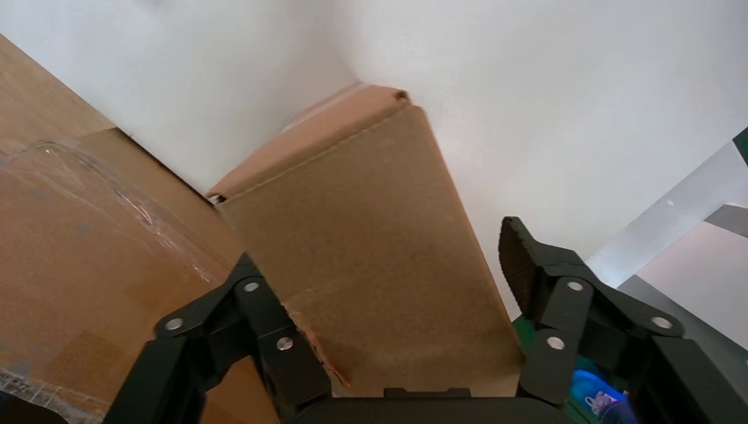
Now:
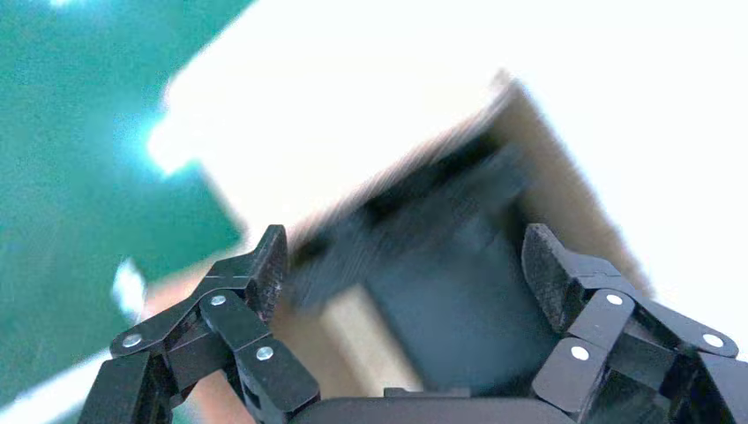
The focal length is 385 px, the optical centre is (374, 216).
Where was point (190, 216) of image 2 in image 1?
out of view
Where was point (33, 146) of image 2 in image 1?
out of view
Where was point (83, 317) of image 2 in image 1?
out of view
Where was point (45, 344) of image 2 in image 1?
out of view
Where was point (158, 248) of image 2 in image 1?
out of view
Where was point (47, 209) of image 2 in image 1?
out of view
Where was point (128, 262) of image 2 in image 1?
out of view
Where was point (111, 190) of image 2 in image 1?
out of view
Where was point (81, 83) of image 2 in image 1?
out of view
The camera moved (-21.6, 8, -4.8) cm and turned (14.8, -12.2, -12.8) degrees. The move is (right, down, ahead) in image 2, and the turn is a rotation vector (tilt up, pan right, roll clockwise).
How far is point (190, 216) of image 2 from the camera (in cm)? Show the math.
Same point in image 1: out of view, so can't triangulate
Estimated depth ≈ 40.4 cm
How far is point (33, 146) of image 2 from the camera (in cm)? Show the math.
Same point in image 1: out of view, so can't triangulate
Estimated depth ≈ 40.4 cm
